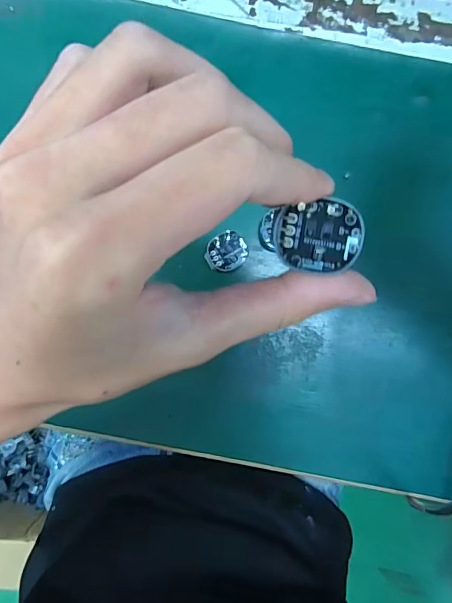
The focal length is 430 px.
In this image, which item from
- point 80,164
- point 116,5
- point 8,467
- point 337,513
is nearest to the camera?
point 80,164

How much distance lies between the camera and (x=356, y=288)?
0.135 meters

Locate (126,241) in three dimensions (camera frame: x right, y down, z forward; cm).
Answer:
(-2.1, -1.3, 9.2)

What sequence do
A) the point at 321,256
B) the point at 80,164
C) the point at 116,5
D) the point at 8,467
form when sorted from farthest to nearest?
the point at 8,467, the point at 116,5, the point at 321,256, the point at 80,164

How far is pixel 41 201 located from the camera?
95mm

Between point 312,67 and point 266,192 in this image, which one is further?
point 312,67

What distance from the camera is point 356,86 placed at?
0.969 feet

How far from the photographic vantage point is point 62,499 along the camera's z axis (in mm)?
479

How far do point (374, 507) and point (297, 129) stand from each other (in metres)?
1.094

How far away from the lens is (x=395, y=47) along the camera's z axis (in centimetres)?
29.8

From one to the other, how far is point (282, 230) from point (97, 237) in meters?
0.069

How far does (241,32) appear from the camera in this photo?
0.290m

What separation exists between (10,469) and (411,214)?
87.5cm

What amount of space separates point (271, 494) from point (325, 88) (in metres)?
0.357

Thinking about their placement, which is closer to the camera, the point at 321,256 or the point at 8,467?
the point at 321,256

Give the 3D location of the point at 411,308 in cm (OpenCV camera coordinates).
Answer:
(12.5, 0.3, 29.4)

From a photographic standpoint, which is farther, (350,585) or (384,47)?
(350,585)

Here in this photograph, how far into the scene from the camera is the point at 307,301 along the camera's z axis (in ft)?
0.438

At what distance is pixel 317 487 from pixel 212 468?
4.92 inches

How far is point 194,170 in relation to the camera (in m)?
0.095

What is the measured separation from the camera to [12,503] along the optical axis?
89.1 cm

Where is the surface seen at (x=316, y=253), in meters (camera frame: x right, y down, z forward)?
(0.029, -0.016, 0.139)

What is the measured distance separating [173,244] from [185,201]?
10mm
